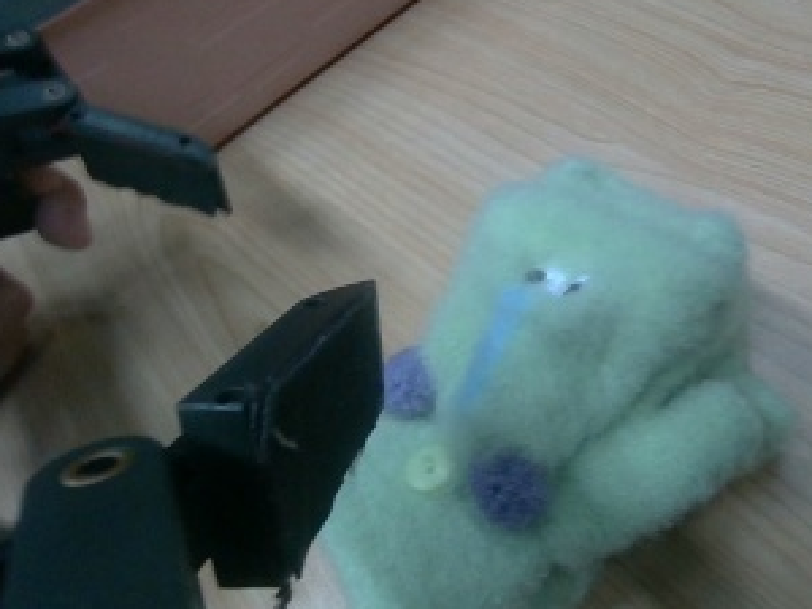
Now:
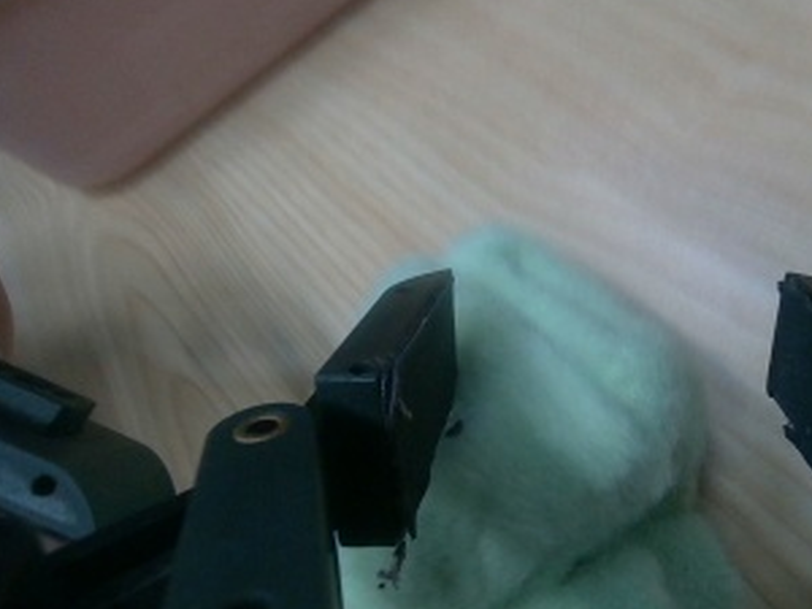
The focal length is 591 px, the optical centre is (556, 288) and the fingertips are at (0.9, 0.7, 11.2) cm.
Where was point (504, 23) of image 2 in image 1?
[527, 30]
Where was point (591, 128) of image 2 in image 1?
[618, 108]
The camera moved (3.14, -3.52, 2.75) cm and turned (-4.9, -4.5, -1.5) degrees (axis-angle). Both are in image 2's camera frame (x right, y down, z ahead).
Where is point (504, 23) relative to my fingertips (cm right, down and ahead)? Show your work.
Match in image 1: (527, 30)
Lens distortion: small
Without the rotation = (527, 30) rotated by (4.9, 4.5, 1.5) degrees = (581, -33)
Shift in x = 581 - 504 = 77 px
Pixels from centre = 581 - 556 = 25 px
Depth = (focal length * move right - pixels from centre * move ahead) / shift = (591 * 3.14 - 25 * 2.75) / 77 = (1855.74 - 68.75) / 77 = 1786.99 / 77 = 23.2 cm
Right of the camera = (x - centre x) * depth / focal length = (504 - 556) * 23.2 / 591 = -2.0 cm
Down from the camera = (y - centre y) * depth / focal length = (23 - 288) * 23.2 / 591 = -10.4 cm
From the fingertips = (right, down, depth) - fingertips = (-2.0, -10.4, 23.2) - (0.9, 0.7, 11.2) = (-2.9, -11.1, 12.0) cm
Is that point where the fingertips would close? no
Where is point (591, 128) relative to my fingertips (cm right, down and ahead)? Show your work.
Match in image 1: (618, 108)
Lens distortion: small
Without the rotation = (618, 108) rotated by (4.9, 4.5, 1.5) degrees = (674, 51)
Shift in x = 674 - 591 = 83 px
Pixels from centre = 674 - 556 = 118 px
Depth = (focal length * move right - pixels from centre * move ahead) / shift = (591 * 3.14 - 118 * 2.75) / 83 = (1855.74 - 324.5) / 83 = 1531.24 / 83 = 18.4 cm
Right of the camera = (x - centre x) * depth / focal length = (591 - 556) * 18.4 / 591 = 1.1 cm
Down from the camera = (y - centre y) * depth / focal length = (128 - 288) * 18.4 / 591 = -5.0 cm
From the fingertips = (right, down, depth) - fingertips = (1.1, -5.0, 18.4) - (0.9, 0.7, 11.2) = (0.2, -5.7, 7.2) cm
Is that point where the fingertips would close? no
